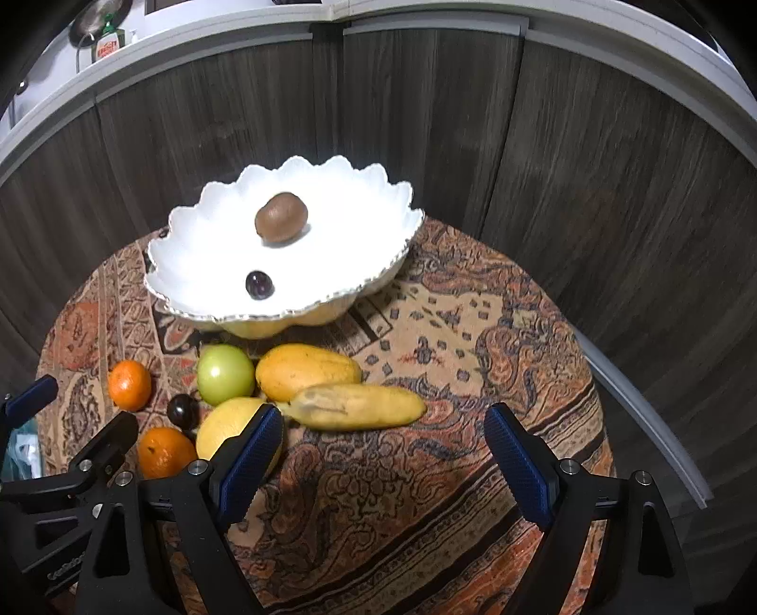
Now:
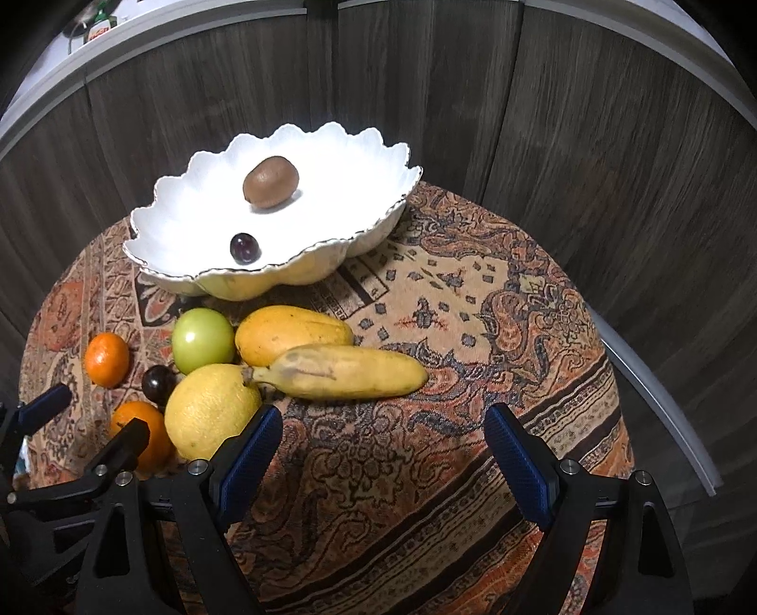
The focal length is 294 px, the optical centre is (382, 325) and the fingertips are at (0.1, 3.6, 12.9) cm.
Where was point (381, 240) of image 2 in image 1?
[387, 282]
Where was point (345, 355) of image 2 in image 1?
[355, 393]
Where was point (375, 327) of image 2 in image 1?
[380, 363]
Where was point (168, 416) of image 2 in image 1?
[200, 444]
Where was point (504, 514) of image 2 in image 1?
[491, 527]
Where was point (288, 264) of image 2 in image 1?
[305, 312]
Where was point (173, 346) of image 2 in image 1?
[199, 379]
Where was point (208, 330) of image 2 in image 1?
[232, 366]
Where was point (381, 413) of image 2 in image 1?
[385, 440]
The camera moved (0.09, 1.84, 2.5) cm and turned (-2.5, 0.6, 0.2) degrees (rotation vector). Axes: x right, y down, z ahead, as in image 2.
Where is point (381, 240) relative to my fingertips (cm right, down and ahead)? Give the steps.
In image 1: (387, 282)
Lens distortion: too large to triangulate
Depth ≈ 20.6 cm
Right of the camera ≈ 0.0 cm
Down from the camera ≈ -6.1 cm
Offset = (right, down, depth) - fingertips = (0.0, -6.1, 20.6) - (0.1, 3.6, 12.9) = (-0.1, -9.7, 7.7) cm
Is that point where the fingertips would close? no
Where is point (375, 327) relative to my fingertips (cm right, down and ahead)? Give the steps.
In image 1: (380, 363)
Lens distortion: small
Without the rotation = (380, 363) rotated by (2.5, -0.6, -0.2) degrees = (377, 350)
Disparity in y = 350 - 327 = 23 px
Pixels from centre = 350 - 325 = 25 px
Depth = (focal length · move down - pixels from centre · move ahead) / disparity = (294 · 1.84 - 25 · 2.5) / 23 = (540.96 - 62.5) / 23 = 478.46 / 23 = 20.8 cm
Right of the camera = (x - centre x) · depth / focal length = (375 - 382) · 20.8 / 294 = -0.5 cm
Down from the camera = (y - centre y) · depth / focal length = (327 - 325) · 20.8 / 294 = 0.1 cm
Offset = (right, down, depth) - fingertips = (-0.5, 0.1, 20.8) - (0.1, 3.6, 12.9) = (-0.6, -3.5, 7.9) cm
Is that point where the fingertips would close? no
